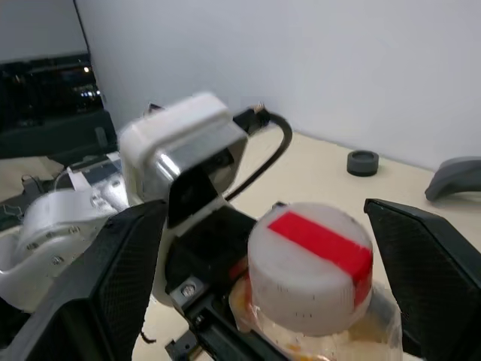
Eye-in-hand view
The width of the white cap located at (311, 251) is 4 centimeters.
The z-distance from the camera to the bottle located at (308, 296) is 8 centimeters.
